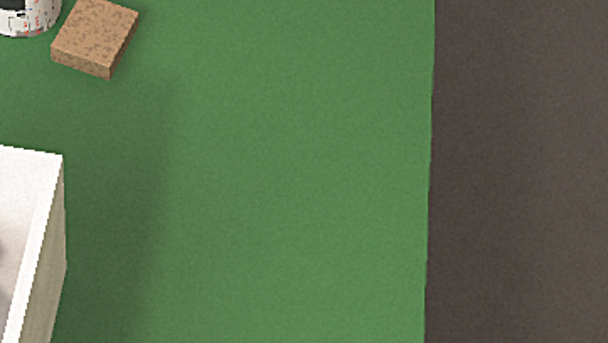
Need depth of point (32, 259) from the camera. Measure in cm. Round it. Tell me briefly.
About 65 cm from the camera.

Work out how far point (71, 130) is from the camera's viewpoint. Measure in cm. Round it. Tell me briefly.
Close to 90 cm.

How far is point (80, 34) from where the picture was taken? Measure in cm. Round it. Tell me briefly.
Close to 94 cm.

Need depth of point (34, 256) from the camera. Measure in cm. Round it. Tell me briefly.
Point (34, 256) sits about 65 cm away.

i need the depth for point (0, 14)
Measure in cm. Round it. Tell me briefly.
91 cm.

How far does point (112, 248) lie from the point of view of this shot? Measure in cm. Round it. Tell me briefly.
About 85 cm from the camera.

